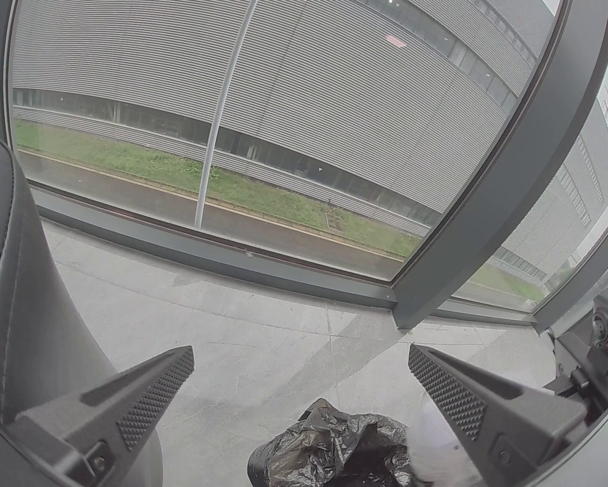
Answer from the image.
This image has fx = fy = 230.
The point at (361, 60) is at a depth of 380 millimeters.
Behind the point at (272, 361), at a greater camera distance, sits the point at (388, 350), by 147 millimeters.
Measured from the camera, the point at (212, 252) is 598 millimeters away.
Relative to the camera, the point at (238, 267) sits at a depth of 601 millimeters.
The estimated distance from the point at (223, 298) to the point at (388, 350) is 503 millimeters.
